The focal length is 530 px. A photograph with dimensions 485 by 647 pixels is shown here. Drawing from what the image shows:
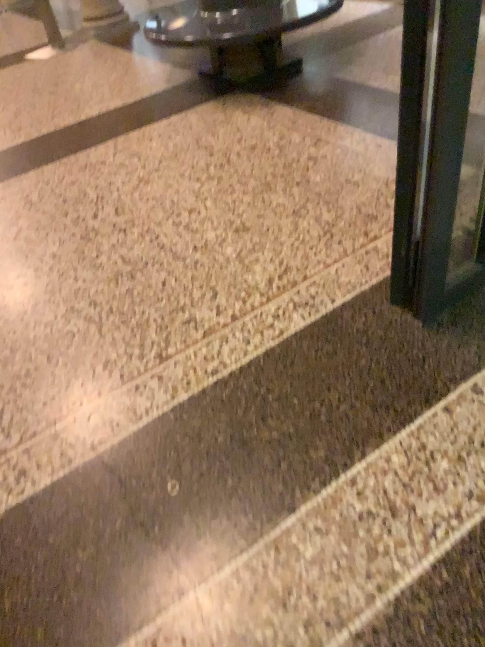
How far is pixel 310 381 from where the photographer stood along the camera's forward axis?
1.65 meters

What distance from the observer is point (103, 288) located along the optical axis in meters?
2.19

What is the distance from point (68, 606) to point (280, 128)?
2698 millimetres

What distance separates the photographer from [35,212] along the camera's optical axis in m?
2.81

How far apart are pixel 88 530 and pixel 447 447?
955 mm

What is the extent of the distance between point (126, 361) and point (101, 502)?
0.54m

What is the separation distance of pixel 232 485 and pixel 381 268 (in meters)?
1.05

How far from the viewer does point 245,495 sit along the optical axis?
139cm

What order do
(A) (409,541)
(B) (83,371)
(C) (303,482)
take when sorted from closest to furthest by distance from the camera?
(A) (409,541) → (C) (303,482) → (B) (83,371)

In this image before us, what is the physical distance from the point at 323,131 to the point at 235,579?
8.25ft

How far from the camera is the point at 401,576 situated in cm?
118

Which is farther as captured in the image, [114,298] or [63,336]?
[114,298]

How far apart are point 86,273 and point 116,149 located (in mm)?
1315

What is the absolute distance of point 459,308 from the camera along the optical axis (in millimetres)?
1706

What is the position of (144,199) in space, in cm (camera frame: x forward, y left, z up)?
(272, 50, 60)

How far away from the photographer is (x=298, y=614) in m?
1.15

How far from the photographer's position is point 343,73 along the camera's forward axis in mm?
3805

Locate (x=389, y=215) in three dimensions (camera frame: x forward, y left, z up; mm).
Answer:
(2312, -639, 440)

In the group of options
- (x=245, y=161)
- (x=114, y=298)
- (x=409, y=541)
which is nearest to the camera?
(x=409, y=541)

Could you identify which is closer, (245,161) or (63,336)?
(63,336)

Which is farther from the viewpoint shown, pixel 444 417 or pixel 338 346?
pixel 338 346

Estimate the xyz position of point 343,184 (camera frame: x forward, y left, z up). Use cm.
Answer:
(254, -49, 63)

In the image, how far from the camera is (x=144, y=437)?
1.59 m
